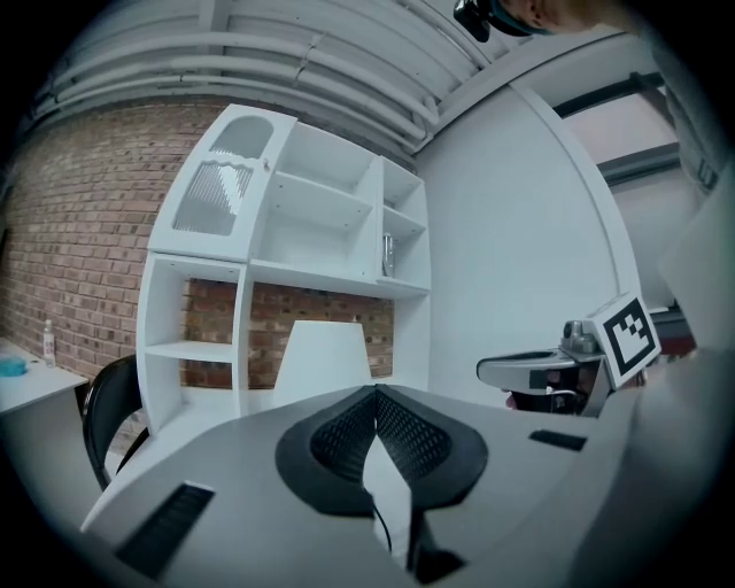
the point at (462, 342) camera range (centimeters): 91
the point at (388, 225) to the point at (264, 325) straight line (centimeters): 70
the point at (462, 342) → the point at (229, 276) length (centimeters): 112
